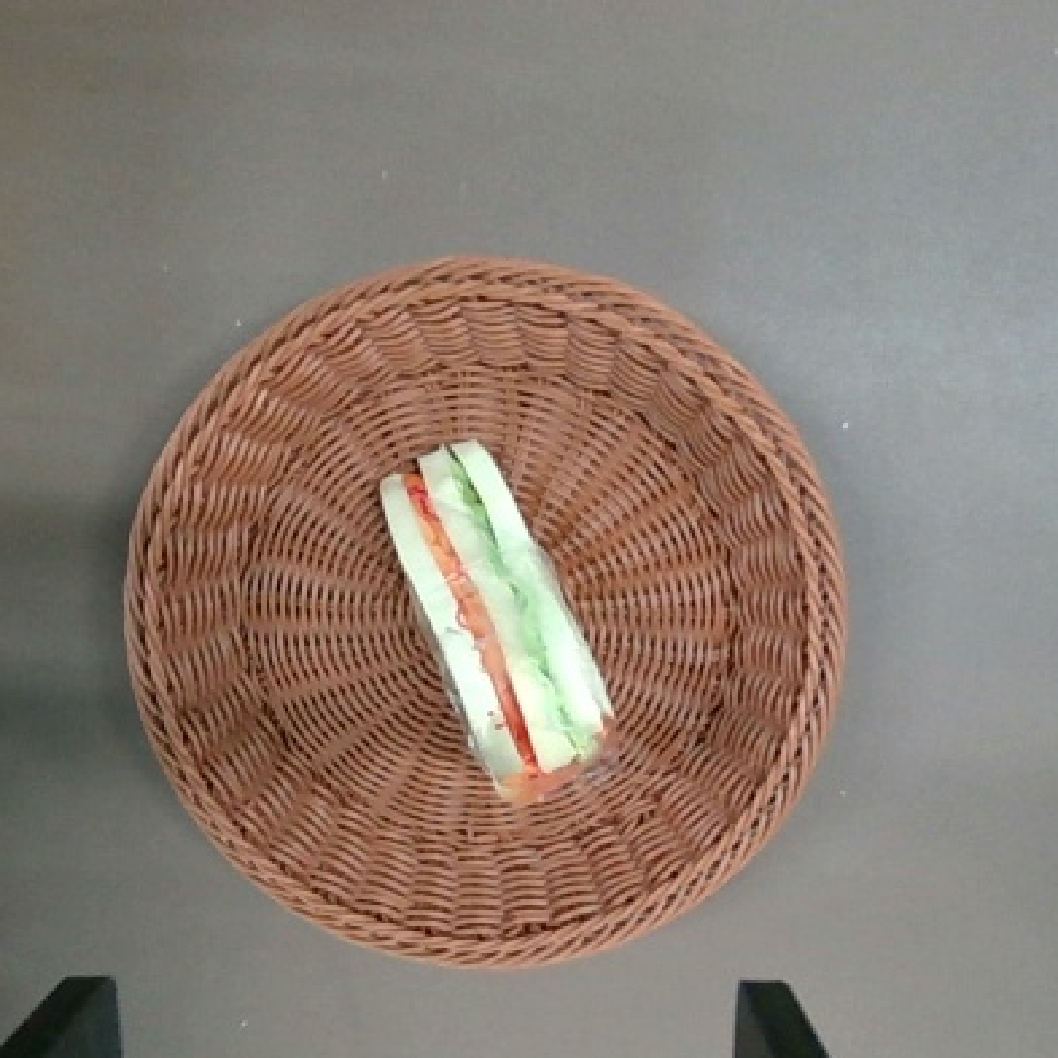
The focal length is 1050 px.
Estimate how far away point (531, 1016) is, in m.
0.53
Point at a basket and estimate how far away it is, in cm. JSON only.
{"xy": [262, 779], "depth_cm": 47.1}
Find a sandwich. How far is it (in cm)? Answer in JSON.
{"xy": [496, 617], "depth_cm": 38.4}
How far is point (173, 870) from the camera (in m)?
0.51
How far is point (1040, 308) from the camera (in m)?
0.44
